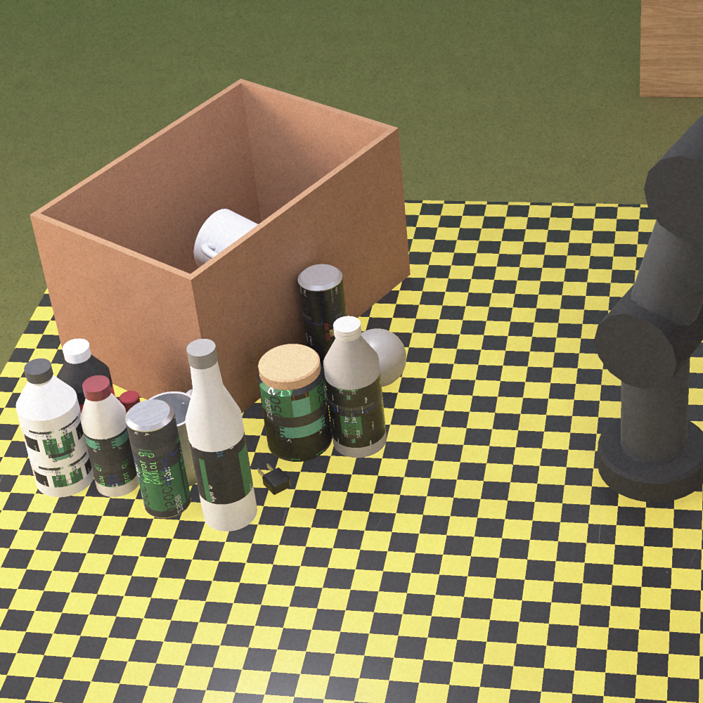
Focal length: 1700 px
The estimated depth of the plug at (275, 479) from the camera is 1.90 meters.
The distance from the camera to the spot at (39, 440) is 1.88 meters.
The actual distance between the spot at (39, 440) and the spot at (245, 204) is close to 0.56 meters.
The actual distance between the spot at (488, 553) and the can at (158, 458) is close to 0.37 meters.
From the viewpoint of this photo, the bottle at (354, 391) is 1.88 meters away.
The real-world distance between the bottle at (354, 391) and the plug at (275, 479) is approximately 0.13 meters.
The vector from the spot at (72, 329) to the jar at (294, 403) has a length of 0.35 meters.
